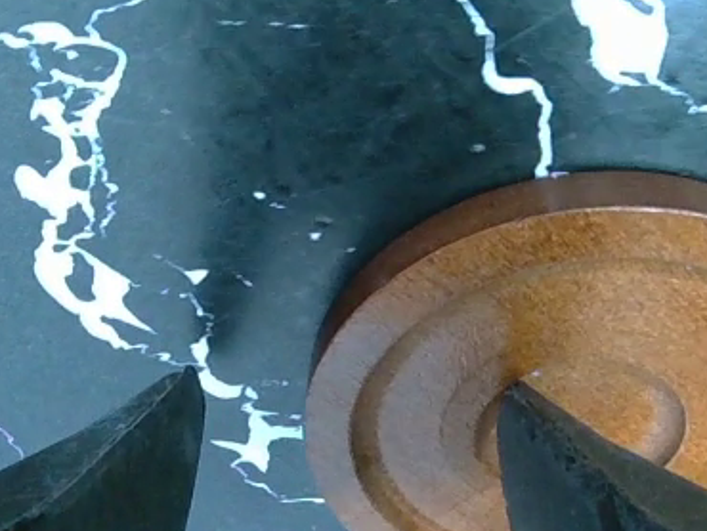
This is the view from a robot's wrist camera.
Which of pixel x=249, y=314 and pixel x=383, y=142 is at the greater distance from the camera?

Pixel x=249, y=314.

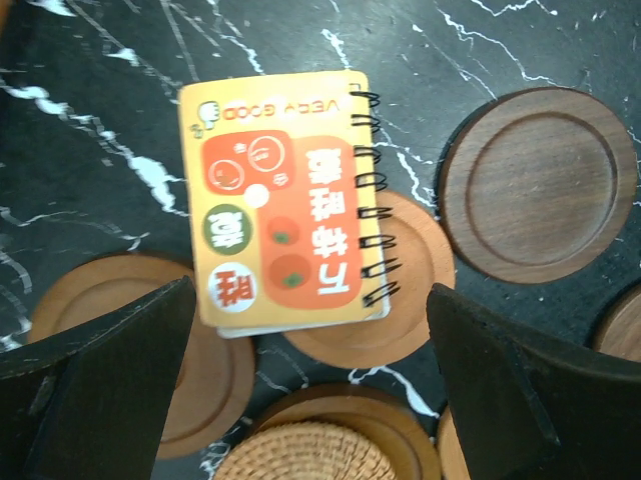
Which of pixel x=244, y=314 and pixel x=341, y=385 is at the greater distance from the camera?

Pixel x=341, y=385.

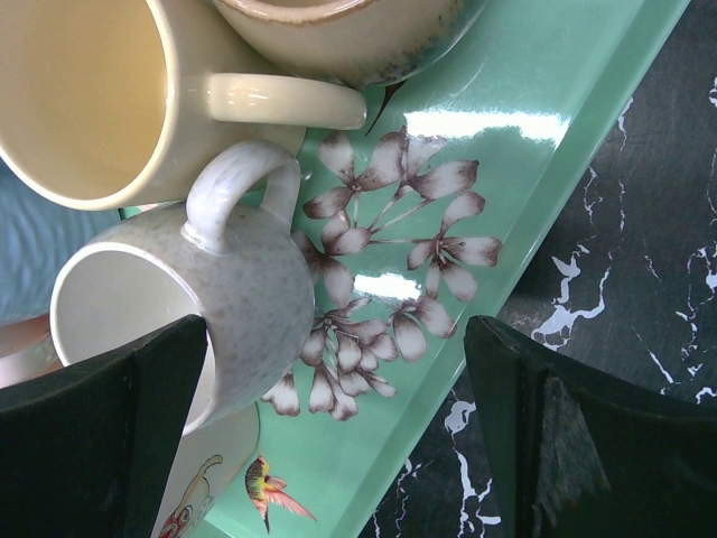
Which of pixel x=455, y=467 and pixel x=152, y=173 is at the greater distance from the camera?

Pixel x=455, y=467.

